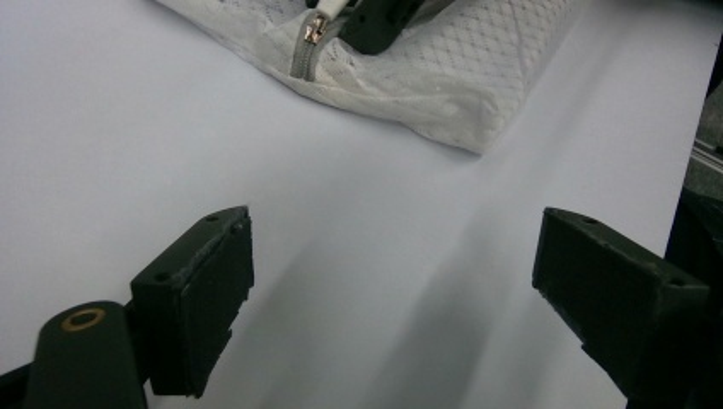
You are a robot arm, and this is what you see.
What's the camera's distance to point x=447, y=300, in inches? 4.8 in
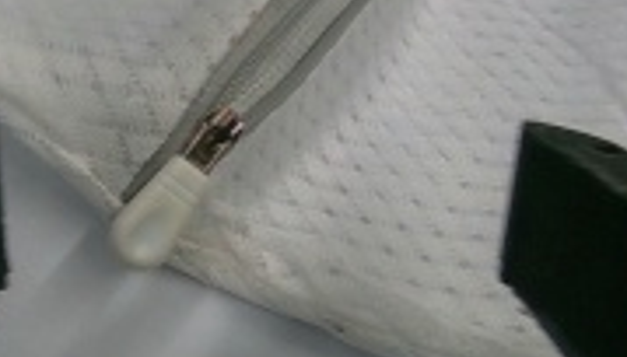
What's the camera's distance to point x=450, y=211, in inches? 6.3 in
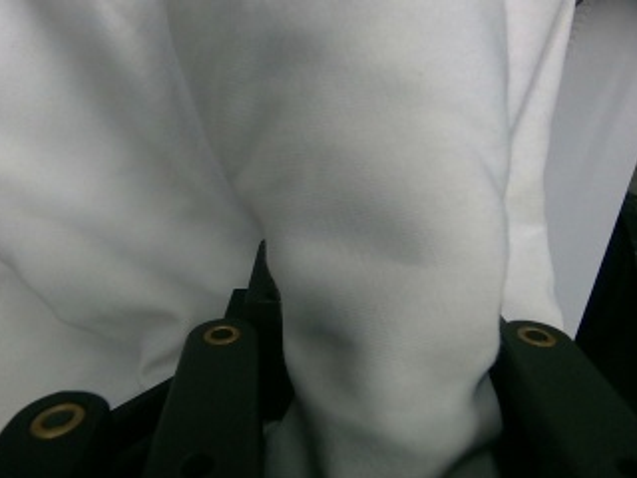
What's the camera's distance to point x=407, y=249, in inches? 2.4 in
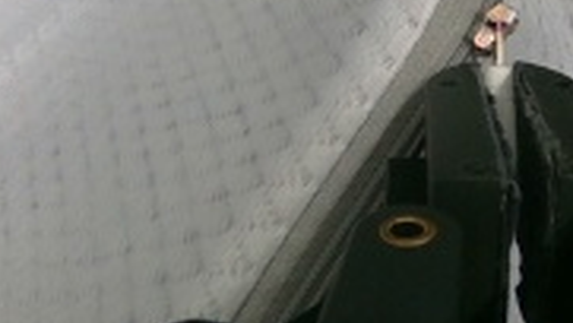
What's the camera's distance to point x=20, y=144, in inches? 6.7 in
